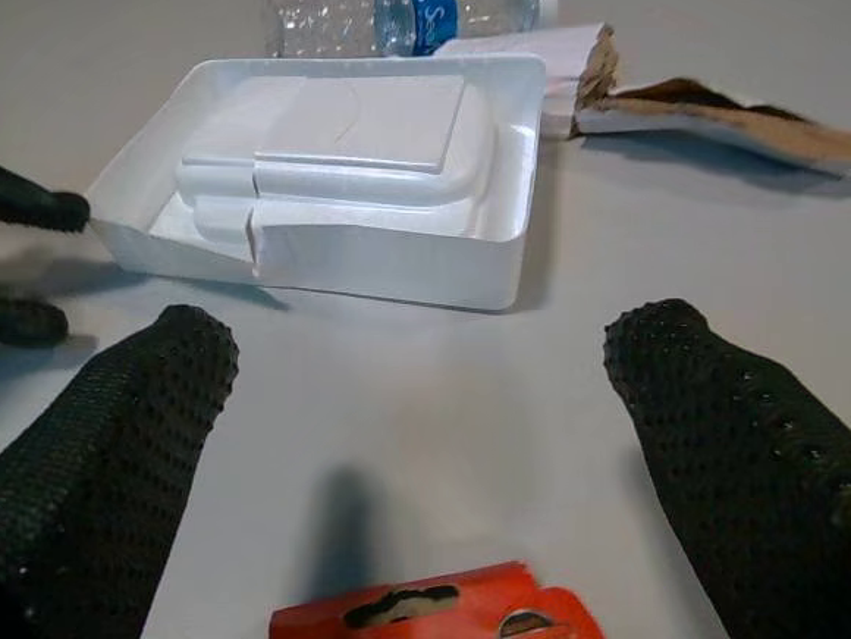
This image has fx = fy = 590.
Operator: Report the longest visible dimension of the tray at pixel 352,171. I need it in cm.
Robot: 14.7 centimetres.
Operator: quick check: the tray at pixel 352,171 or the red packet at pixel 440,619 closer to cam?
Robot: The red packet.
